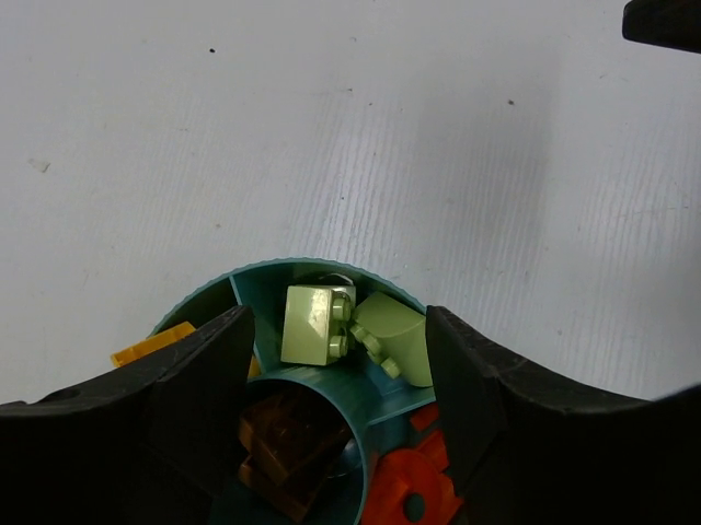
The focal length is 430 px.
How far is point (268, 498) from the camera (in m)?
0.171
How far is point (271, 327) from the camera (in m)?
0.180
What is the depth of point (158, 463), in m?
0.079
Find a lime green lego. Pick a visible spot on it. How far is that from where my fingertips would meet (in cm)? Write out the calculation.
Where the fingertips would meet: pixel (336, 315), depth ≈ 14.9 cm
Lime green lego: pixel (390, 330), depth ≈ 17.5 cm
Forward = object depth - fingertip depth = 17.5 - 14.9 = 2.6 cm
Right of the fingertips ≈ 2.1 cm
Down from the fingertips ≈ 0.9 cm
Straight-line distance = √(forward² + right² + down²) = √(2.6² + 2.1² + 0.9²) = 3.5 cm
